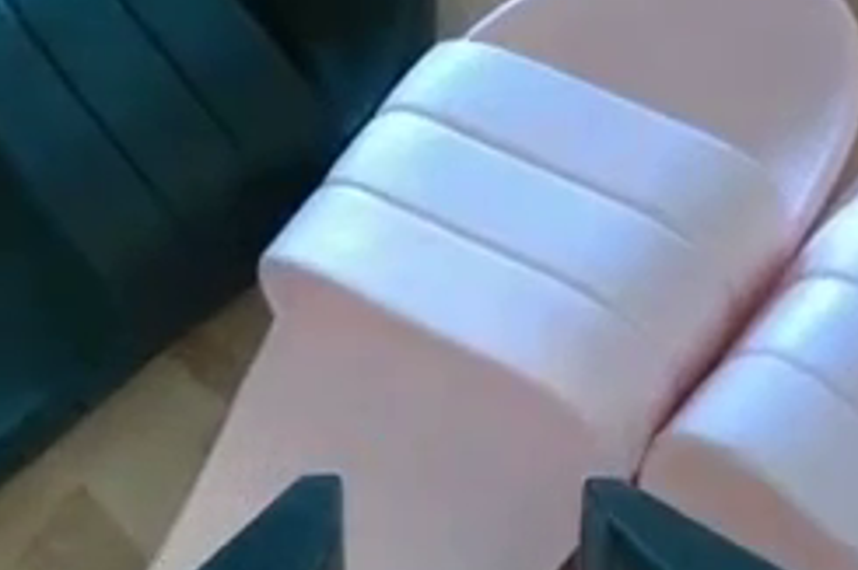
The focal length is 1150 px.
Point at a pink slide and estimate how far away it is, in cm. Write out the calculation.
Location: (544, 232)
Endpoints: (300, 214), (636, 460)
Size in pixels = sqrt((636 - 300)**2 + (460 - 214)**2) = 416 px
Real size ~ 9.0 cm
Distance = focal length * real size / size in pixels = 1150 * 9.0 / 416 = 24.9 cm
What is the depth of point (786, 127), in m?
0.255
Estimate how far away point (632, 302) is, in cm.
23.3
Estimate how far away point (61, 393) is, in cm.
29.5
